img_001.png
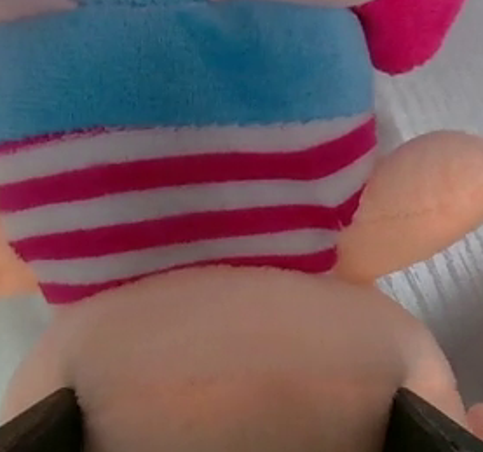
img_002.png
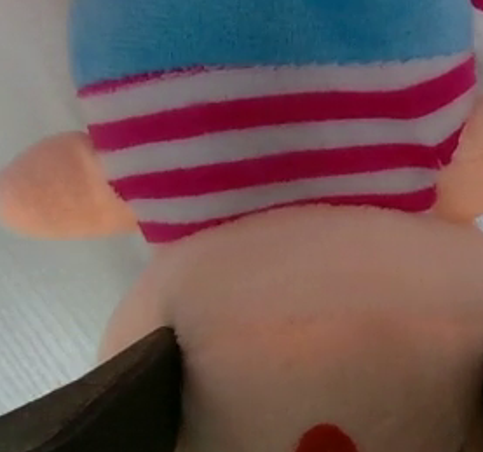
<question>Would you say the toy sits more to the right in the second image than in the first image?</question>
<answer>Yes</answer>
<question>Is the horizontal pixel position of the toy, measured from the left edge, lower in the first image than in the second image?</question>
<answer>Yes</answer>
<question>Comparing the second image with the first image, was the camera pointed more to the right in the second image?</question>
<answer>No</answer>
